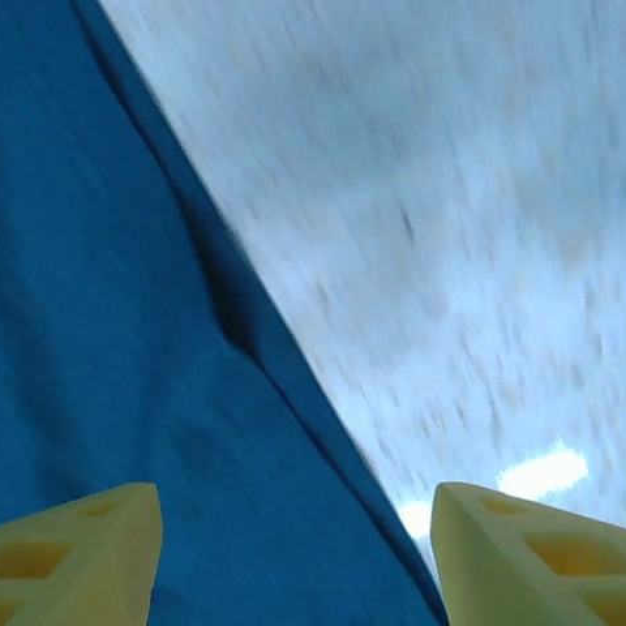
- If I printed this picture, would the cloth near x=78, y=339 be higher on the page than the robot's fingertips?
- Yes.
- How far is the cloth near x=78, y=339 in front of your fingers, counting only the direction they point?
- 82 millimeters.
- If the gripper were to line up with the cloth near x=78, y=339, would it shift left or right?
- Left.
